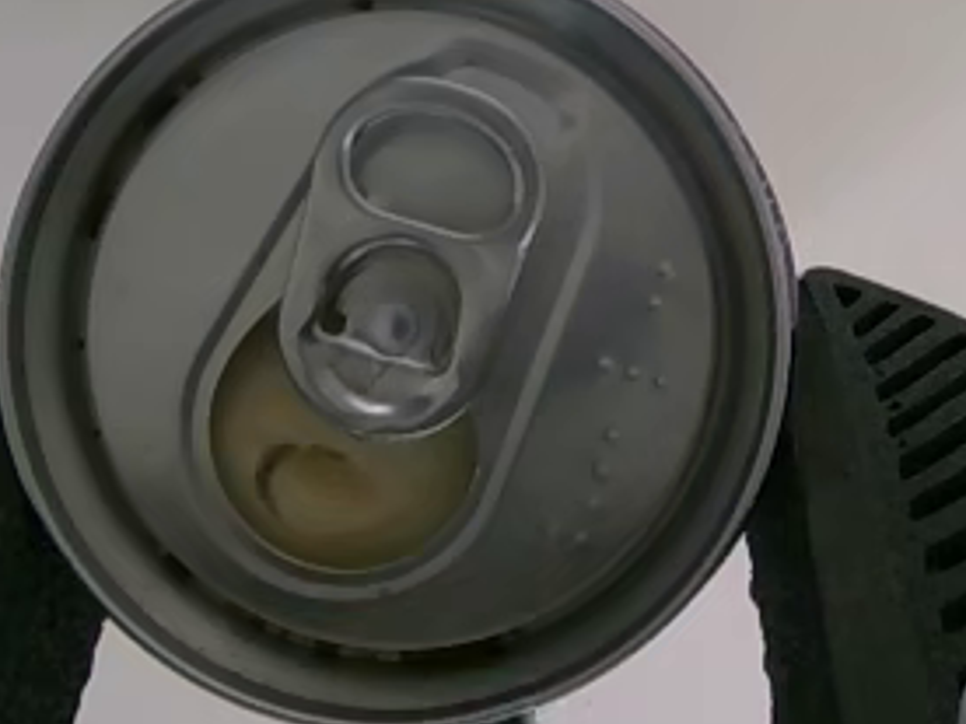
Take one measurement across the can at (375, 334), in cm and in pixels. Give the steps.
Actual size ≈ 5.5 cm
Endpoints: (2, 293), (785, 380)
Apparent size = sqrt((785 - 2)^2 + (380 - 293)^2) = 788 px
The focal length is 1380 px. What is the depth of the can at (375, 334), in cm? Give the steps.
Depth = focal length * actual size / apparent size = 1380 * 5.5 / 788 = 9.6 cm
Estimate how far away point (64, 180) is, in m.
0.097
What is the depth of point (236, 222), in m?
0.098
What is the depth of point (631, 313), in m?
0.100
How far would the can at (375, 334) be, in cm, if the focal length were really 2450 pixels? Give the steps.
Depth = focal length * actual size / apparent size = 2450 * 5.5 / 788 = 17.1 cm
